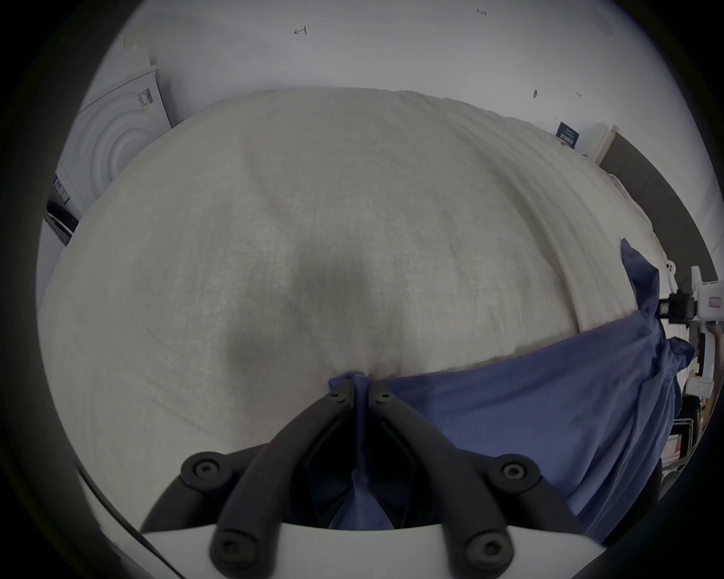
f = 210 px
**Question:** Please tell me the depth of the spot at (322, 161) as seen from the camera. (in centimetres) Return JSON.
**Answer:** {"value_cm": 18.8}

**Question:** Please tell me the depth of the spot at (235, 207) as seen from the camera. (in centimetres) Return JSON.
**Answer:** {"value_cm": 15.3}

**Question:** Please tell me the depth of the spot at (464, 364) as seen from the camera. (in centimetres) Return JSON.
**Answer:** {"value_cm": 10.5}

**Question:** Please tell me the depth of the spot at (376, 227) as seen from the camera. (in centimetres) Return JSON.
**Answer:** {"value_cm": 14.5}

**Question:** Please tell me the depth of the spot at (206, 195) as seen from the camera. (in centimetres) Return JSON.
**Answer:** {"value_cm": 16.3}

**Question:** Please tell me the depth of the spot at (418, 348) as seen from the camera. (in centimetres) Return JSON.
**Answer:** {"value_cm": 10.8}

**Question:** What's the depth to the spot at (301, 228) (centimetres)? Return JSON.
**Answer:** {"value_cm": 14.2}

